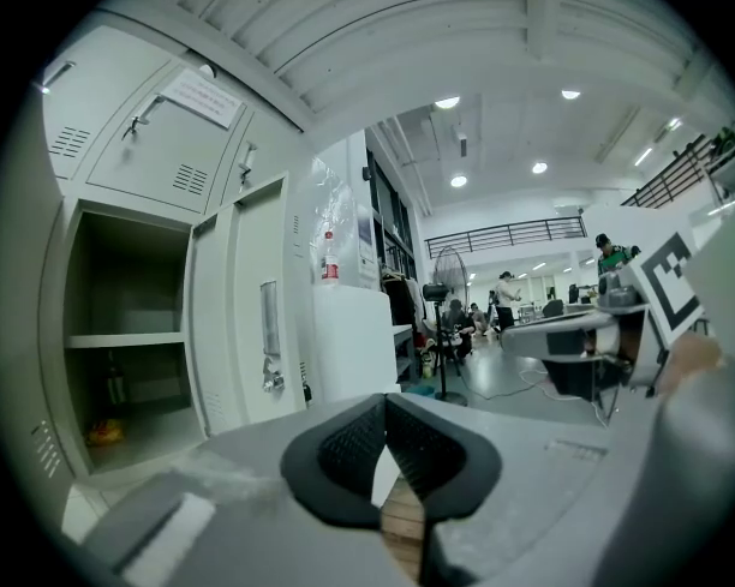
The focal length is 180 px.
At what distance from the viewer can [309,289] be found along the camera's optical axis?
0.56 metres

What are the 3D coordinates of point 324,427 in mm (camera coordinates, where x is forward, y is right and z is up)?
(64, -18, -55)

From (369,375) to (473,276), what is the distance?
232.92 inches

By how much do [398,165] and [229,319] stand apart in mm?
5060

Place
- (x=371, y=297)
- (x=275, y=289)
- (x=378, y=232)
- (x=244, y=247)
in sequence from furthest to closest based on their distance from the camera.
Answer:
1. (x=378, y=232)
2. (x=371, y=297)
3. (x=244, y=247)
4. (x=275, y=289)

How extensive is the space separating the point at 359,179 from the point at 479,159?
4.14 meters

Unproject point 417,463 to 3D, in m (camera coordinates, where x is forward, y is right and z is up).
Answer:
(0.067, 0.024, -0.085)

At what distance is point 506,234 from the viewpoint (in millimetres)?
4824

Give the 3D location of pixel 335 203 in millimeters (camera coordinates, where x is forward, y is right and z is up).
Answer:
(837, -158, 440)

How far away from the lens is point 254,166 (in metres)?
0.40

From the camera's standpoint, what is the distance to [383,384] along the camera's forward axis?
2.572 feet

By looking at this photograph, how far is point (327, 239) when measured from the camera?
2.274 feet

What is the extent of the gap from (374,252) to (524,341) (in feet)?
6.82

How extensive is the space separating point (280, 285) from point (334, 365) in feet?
1.36

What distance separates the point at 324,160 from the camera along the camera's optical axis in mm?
1452

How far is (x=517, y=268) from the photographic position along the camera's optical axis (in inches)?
185.51

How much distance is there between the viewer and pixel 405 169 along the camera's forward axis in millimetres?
4297

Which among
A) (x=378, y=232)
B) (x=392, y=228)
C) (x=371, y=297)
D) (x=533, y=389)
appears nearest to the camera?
(x=371, y=297)

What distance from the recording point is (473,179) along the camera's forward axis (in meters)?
4.55

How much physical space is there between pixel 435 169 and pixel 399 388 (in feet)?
18.32

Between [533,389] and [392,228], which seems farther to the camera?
[392,228]

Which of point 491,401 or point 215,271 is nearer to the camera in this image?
point 215,271
